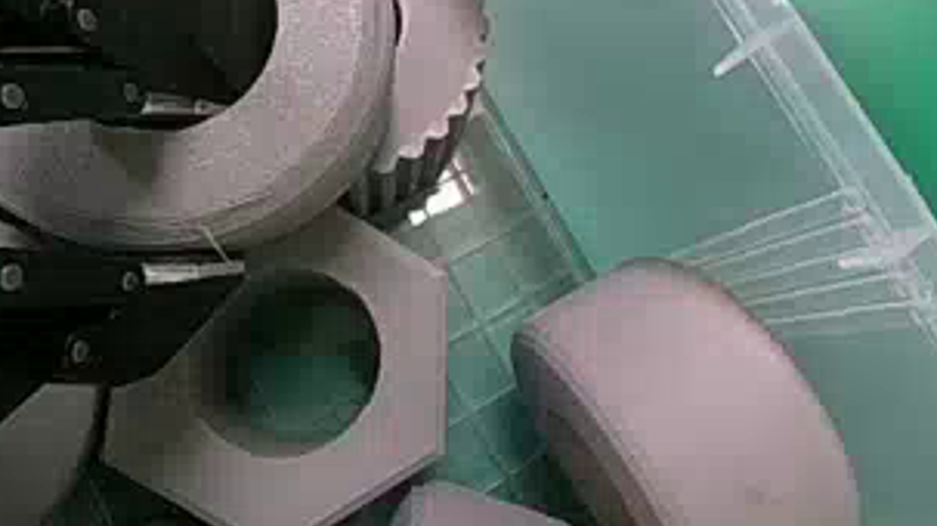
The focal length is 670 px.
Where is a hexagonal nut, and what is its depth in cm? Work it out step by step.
Location: (270, 490)
Opposite edges: (193, 512), (430, 264)
Size in pixels = sqrt((430 - 193)**2 + (512 - 264)**2) = 343 px
Physical size ~ 8.6 cm
Distance = focal length * physical size / size in pixels = 670 * 8.6 / 343 = 16.8 cm
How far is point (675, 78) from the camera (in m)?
0.16
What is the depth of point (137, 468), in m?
0.17
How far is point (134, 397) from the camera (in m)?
0.17
